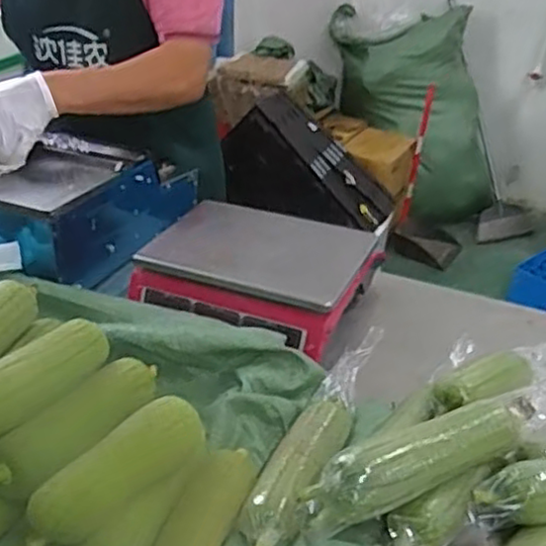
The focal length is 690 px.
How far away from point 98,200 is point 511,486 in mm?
694

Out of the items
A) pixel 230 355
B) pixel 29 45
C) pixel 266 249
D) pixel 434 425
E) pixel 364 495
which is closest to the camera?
pixel 364 495

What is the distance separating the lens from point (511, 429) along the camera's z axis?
685 millimetres

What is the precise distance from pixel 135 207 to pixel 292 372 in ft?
1.52

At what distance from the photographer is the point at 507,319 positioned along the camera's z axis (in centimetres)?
105.2

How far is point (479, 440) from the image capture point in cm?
66.7

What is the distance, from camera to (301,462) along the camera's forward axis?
0.69 meters

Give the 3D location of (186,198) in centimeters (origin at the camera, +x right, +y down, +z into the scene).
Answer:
(-16.5, -13.8, 132.6)

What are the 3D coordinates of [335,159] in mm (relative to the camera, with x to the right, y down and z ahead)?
(213, -380, 2450)

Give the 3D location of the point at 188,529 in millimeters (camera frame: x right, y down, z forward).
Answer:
(-77, 233, 596)

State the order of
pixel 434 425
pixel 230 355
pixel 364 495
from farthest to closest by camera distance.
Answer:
pixel 230 355
pixel 434 425
pixel 364 495

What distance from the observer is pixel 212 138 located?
4.728ft

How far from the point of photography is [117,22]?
3.906ft

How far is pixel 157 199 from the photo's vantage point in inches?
47.44

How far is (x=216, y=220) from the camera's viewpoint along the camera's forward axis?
1.06 meters

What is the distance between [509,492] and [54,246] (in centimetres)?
68.7

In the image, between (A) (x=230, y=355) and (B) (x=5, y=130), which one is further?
(B) (x=5, y=130)

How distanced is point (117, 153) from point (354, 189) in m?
1.38

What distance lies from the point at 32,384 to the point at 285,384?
0.992ft

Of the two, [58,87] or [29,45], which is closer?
[58,87]

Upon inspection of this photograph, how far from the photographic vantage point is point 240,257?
38.28 inches

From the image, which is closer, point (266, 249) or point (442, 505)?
point (442, 505)

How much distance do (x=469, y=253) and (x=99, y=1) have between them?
6.749 ft
